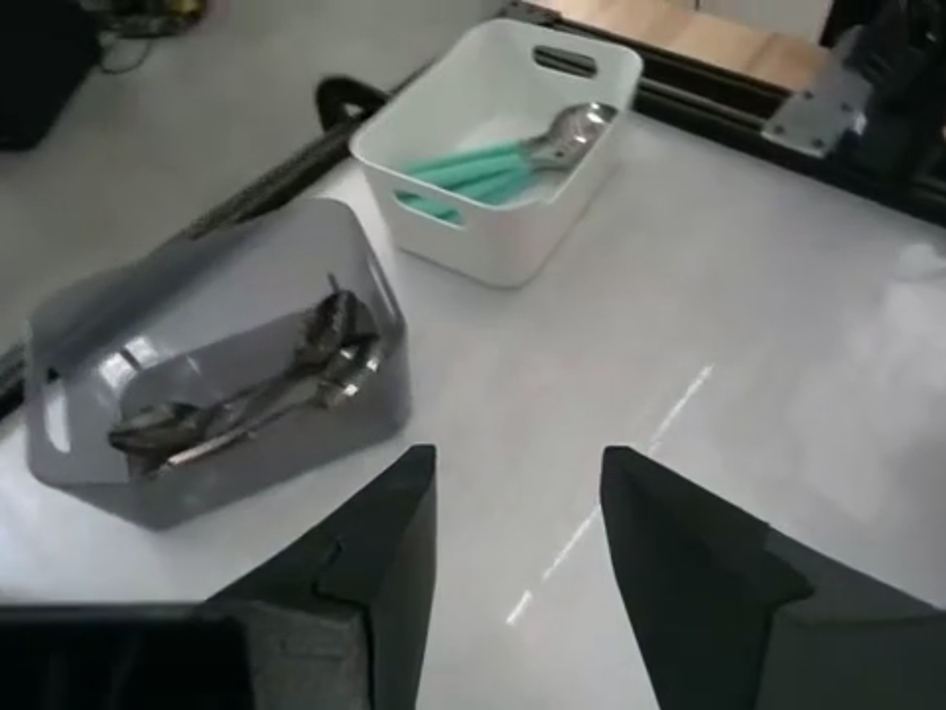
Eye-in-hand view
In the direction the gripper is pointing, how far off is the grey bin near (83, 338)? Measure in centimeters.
29.8 cm.
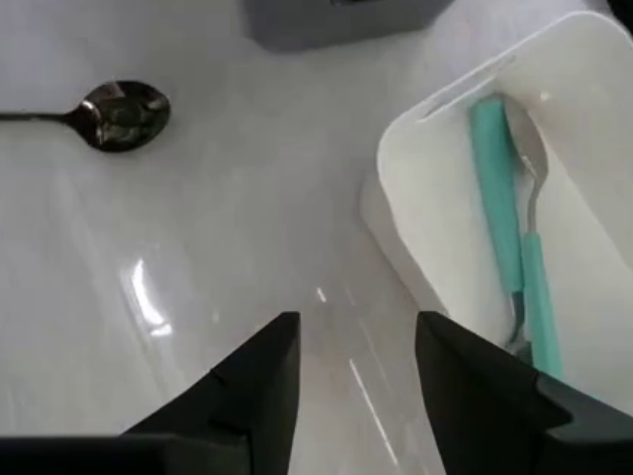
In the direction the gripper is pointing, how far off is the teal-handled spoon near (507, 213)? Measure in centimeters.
17.2 cm.
